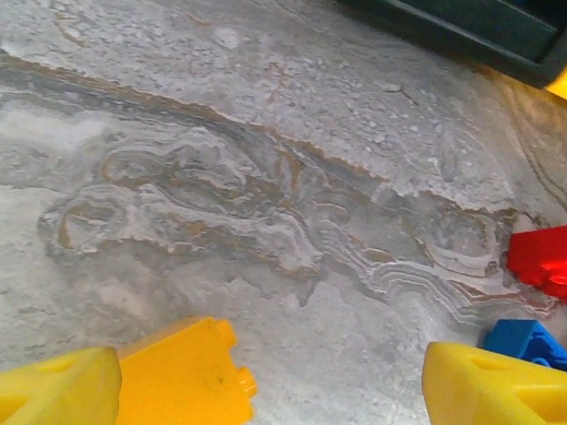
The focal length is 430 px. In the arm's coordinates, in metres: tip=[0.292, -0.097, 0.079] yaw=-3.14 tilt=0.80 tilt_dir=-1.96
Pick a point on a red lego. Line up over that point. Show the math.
Red lego: at (564, 267)
Spot straight below the gripper: (224, 358)
Error right in the picture ~ 0.154 m
Error up in the picture ~ 0.035 m
Picture right, in the arm's axes = (cos(yaw), sin(yaw)) = (cos(-3.14), sin(-3.14)) = (-1.000, -0.002)
Picture up, in the arm's axes = (-sin(yaw), cos(yaw)) = (0.002, -1.000)
Move = error right * picture right + error up * picture up = 0.154 * (-1.000, -0.002) + 0.035 * (0.002, -1.000) = (-0.154, -0.035) m
New position = tip + move = (0.292, -0.097) + (-0.154, -0.035) = (0.138, -0.132) m
Length of the move = sqrt((-0.154)**2 + (-0.035)**2) = 0.158 m
Lined up already (within 0.02 m)? 0.158 >= 0.02, so no
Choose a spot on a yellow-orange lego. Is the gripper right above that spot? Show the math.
Yellow-orange lego: at (181, 392)
Spot straight below the gripper: (224, 358)
Error right in the picture ~ -0.012 m
Error up in the picture ~ -0.009 m
Picture right, in the arm's axes = (cos(yaw), sin(yaw)) = (cos(-3.14), sin(-3.14)) = (-1.000, -0.002)
Picture up, in the arm's axes = (-sin(yaw), cos(yaw)) = (0.002, -1.000)
Move = error right * picture right + error up * picture up = -0.012 * (-1.000, -0.002) + (-0.009) * (0.002, -1.000) = (0.012, 0.009) m
New position = tip + move = (0.292, -0.097) + (0.012, 0.009) = (0.304, -0.088) m
Length of the move = sqrt(0.012**2 + 0.009**2) = 0.015 m
Lined up (within 0.02 m)? 0.015 < 0.02, so yes
